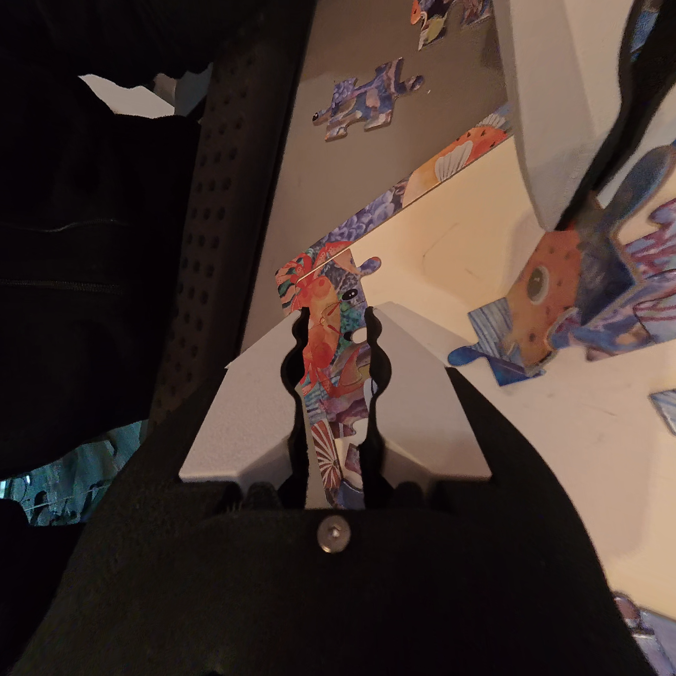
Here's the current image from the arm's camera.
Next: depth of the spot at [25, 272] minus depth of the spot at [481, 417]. around 11.3 cm
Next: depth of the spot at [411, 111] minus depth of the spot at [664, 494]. around 6.0 cm
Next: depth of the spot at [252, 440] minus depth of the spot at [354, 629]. around 3.0 cm
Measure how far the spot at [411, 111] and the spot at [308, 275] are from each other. around 10.3 cm
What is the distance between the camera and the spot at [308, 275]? around 18.6 cm
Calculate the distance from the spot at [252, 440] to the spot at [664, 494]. around 12.7 cm
